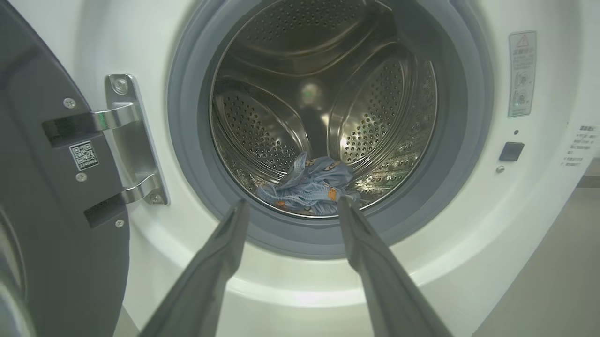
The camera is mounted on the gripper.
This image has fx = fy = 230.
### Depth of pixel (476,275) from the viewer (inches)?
approximately 12.7 inches

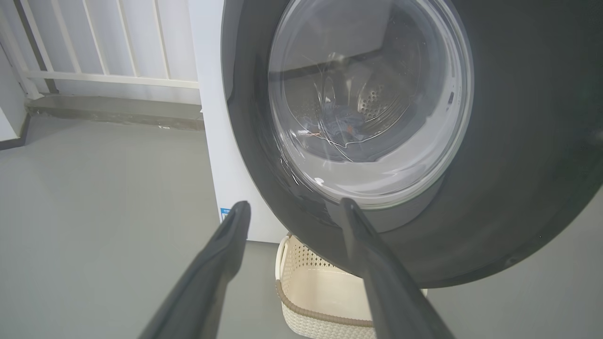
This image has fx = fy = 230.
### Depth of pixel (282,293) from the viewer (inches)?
approximately 16.6 inches

